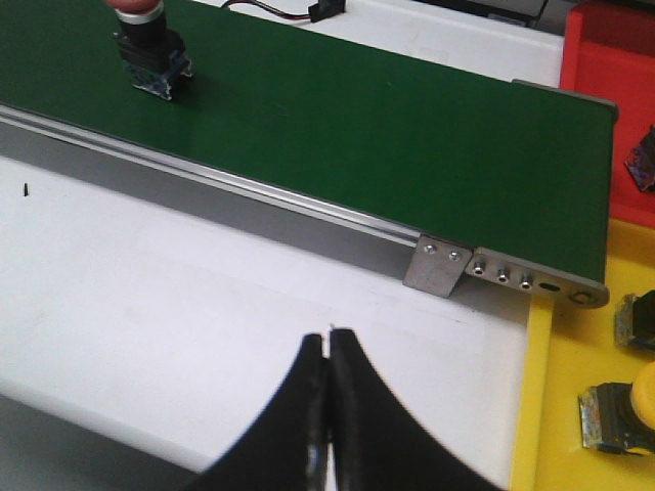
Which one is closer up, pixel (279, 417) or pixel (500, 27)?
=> pixel (279, 417)
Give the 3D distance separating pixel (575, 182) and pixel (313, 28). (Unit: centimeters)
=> 30.4
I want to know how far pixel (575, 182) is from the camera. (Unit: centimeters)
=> 33.2
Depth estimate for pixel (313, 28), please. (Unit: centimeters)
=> 50.9
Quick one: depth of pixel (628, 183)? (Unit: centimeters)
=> 41.6
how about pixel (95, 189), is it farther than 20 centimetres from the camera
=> yes
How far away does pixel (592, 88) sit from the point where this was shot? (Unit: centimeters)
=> 47.5
